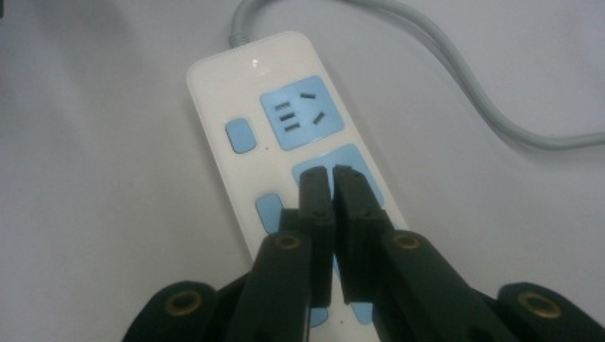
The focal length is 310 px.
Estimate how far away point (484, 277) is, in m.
0.165
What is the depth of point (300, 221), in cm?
7.5
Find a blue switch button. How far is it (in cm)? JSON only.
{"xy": [240, 134], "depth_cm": 15.2}
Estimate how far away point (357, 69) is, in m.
0.198
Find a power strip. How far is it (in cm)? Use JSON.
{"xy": [280, 130], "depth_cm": 15.2}
